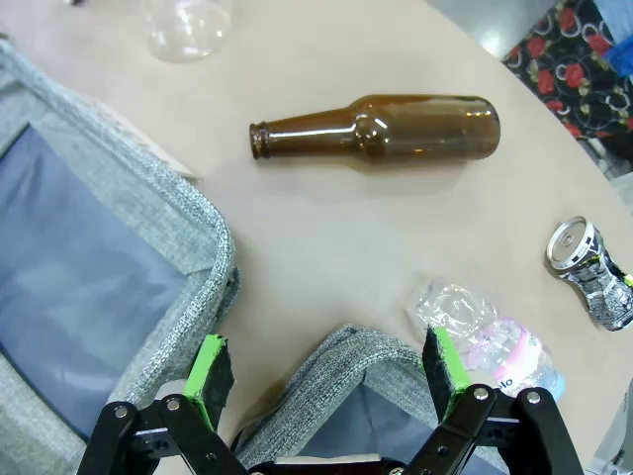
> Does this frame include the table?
yes
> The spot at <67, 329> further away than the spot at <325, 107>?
no
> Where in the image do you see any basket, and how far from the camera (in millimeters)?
<341, 348>, 190 mm
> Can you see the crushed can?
yes
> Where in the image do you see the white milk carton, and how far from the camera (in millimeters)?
The camera can't see the white milk carton from here.
